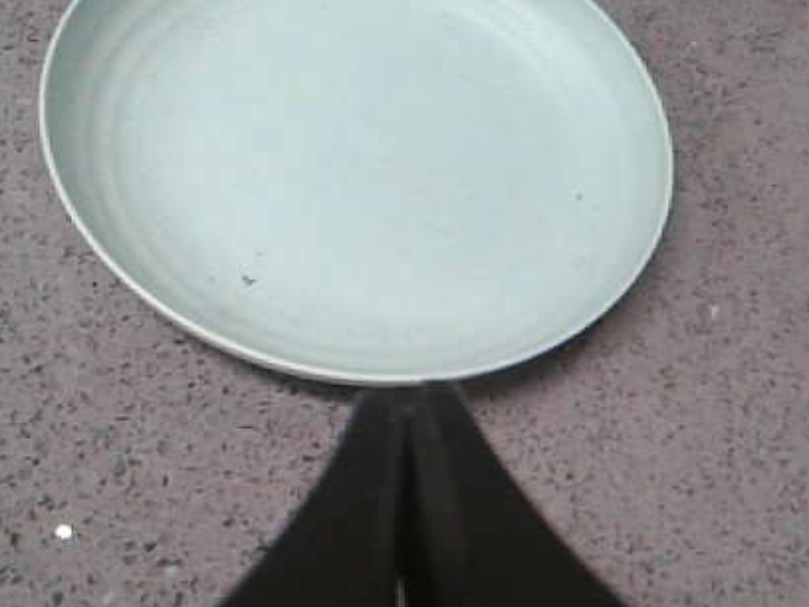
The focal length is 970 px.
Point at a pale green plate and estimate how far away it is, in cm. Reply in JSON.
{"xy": [342, 127], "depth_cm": 33.4}
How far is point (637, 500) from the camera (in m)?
0.278
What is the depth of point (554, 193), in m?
0.335
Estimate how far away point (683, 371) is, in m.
0.307
